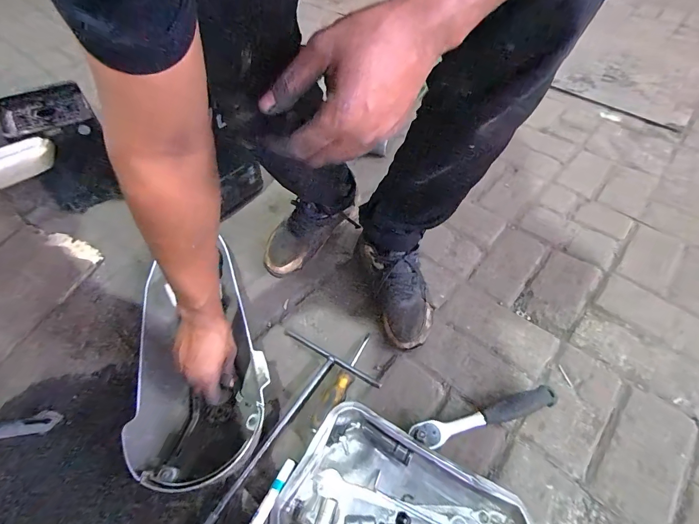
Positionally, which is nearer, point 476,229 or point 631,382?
point 631,382

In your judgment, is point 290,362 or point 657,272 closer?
point 290,362

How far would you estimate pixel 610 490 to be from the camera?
1.655ft

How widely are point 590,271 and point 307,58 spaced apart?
0.743 m

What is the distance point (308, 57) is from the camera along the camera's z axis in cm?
25.2

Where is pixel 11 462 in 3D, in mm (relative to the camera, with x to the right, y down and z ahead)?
(-460, 273, 478)

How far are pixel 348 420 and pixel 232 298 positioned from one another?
29.8cm

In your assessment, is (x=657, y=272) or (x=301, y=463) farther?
(x=657, y=272)

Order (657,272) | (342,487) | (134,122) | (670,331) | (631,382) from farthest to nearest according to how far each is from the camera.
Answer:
(657,272) → (670,331) → (631,382) → (342,487) → (134,122)

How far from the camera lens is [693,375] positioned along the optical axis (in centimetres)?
60.2

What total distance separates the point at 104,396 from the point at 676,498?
862 mm

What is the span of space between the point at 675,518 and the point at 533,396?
218mm

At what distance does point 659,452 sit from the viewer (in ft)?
1.711

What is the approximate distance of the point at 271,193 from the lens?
0.892 metres

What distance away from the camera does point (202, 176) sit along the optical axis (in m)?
0.343

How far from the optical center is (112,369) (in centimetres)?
59.2

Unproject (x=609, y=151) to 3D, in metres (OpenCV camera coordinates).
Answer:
(0.737, -0.313, 0.993)

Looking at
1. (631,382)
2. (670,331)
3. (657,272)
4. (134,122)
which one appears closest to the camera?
(134,122)

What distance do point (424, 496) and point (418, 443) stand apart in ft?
0.218

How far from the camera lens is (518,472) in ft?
1.683

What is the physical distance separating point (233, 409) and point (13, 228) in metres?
0.624

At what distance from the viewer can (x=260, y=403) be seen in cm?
49.9

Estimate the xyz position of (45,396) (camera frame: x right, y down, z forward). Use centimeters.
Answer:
(-48.1, 21.2, 55.6)
